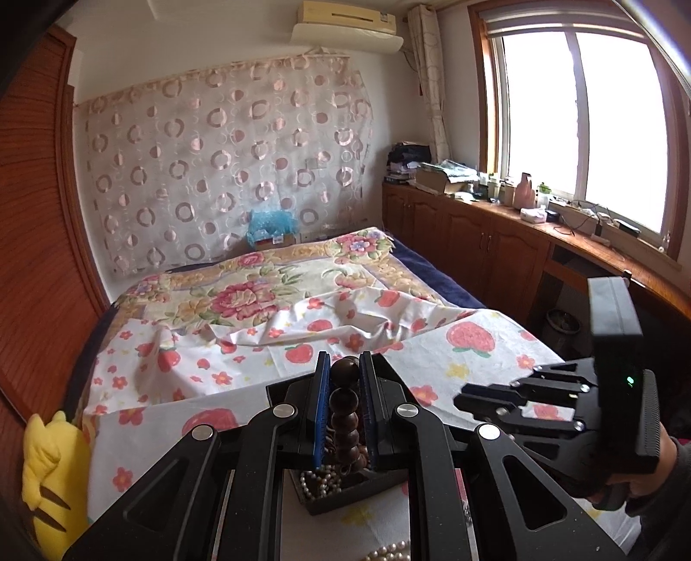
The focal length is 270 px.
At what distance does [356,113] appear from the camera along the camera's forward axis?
1.759m

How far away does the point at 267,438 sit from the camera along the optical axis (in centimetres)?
6.2

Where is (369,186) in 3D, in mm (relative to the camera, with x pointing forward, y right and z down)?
(2120, 201, -908)

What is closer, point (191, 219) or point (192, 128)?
point (192, 128)

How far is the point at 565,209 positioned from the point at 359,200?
1.584 meters

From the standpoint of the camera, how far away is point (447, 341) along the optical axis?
14.67 inches

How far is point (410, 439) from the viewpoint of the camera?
0.218ft

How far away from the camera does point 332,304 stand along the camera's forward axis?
0.948m

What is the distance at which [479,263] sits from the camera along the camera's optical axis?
1443 mm

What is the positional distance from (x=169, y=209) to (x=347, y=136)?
145.5 cm

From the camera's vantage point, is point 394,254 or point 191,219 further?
point 191,219

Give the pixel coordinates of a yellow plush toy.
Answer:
(52,466)

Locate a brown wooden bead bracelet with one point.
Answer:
(344, 410)

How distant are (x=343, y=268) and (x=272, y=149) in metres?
1.184

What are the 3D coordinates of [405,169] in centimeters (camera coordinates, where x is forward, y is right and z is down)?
(193.8, 48.2, -99.4)

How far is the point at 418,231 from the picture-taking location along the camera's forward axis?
1911 millimetres

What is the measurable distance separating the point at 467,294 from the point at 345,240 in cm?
71.4

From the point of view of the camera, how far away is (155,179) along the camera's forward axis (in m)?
1.403
